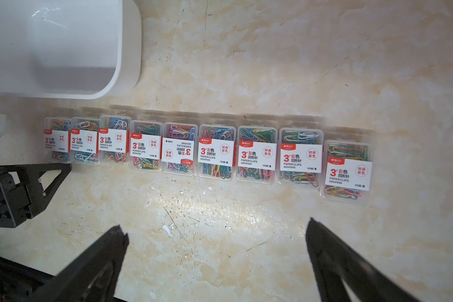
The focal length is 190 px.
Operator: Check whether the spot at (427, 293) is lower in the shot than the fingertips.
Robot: yes
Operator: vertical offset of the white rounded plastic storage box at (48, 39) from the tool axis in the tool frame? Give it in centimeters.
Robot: 7.2 centimeters up
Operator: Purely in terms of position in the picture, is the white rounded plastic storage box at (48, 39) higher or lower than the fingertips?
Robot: higher
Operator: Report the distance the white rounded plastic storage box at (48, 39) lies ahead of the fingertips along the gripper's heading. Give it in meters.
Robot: 0.294 meters
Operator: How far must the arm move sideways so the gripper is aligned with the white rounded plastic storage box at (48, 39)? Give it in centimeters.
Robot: 29.5 centimeters left
